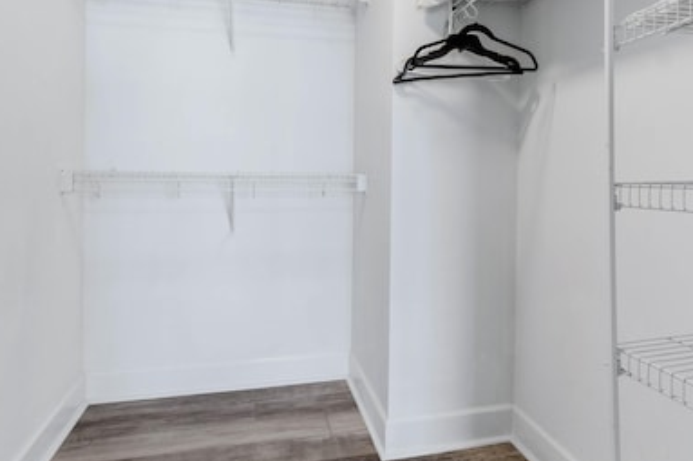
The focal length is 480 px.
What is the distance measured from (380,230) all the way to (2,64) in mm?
1482

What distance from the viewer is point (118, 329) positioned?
2575 millimetres

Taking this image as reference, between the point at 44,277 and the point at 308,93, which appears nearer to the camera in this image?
the point at 44,277

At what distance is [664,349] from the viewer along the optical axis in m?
1.22

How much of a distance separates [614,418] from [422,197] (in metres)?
1.10

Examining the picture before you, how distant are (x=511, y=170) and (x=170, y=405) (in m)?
1.99

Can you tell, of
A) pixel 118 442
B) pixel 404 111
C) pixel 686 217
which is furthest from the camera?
pixel 118 442

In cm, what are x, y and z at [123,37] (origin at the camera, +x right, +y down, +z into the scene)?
(-110, -98, 240)

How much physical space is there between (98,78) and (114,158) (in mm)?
400

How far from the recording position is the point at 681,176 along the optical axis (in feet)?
4.06

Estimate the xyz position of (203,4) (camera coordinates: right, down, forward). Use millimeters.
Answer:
(-729, -1173, 2424)

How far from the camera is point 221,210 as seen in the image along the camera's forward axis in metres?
2.60

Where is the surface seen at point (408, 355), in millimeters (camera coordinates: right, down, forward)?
(262, 500, 2027)

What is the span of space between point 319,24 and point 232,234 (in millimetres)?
1222

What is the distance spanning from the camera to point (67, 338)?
2330 mm

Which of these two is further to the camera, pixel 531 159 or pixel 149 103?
pixel 149 103

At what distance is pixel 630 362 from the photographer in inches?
41.6

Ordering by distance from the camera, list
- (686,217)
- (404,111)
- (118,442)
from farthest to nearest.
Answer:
(118,442) > (404,111) > (686,217)

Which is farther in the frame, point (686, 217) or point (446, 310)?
point (446, 310)

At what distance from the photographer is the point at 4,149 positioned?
1.66 metres

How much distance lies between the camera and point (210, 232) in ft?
8.52

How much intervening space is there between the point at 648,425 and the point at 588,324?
343 millimetres

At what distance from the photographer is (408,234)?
1.97 meters
